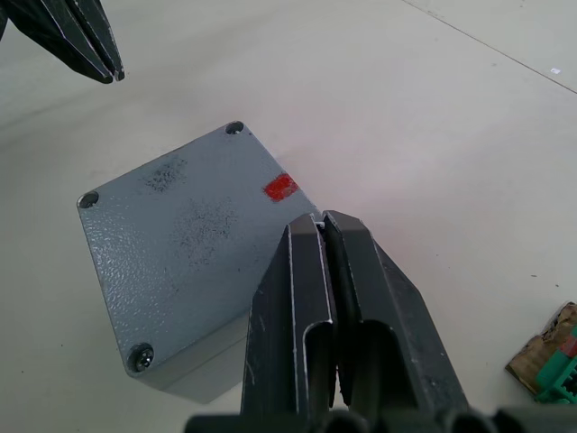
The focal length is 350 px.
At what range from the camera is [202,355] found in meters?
0.096

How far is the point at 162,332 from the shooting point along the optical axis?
3.55 inches

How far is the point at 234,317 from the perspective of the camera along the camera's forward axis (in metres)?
0.092

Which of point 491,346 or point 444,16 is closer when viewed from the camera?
point 491,346

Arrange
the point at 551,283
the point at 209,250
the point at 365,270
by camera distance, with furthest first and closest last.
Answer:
the point at 551,283 → the point at 209,250 → the point at 365,270

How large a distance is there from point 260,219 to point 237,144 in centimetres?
3.6

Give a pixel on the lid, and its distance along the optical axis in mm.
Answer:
(194, 257), 104 mm

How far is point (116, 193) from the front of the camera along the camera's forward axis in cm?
12.3

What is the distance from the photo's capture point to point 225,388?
124mm

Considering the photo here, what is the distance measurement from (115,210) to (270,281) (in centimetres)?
7.0

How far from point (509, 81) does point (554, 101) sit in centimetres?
2.9

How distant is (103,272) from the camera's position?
10.4cm

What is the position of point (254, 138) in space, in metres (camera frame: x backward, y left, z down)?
(-0.133, 0.013, -0.028)

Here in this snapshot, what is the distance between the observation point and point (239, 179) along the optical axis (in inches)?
4.78

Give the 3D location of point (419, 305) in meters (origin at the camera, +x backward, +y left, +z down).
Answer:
(-0.064, -0.024, 0.017)

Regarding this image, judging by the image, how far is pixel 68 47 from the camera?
120mm

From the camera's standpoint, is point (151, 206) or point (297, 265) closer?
point (297, 265)

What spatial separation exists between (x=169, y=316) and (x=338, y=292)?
49mm
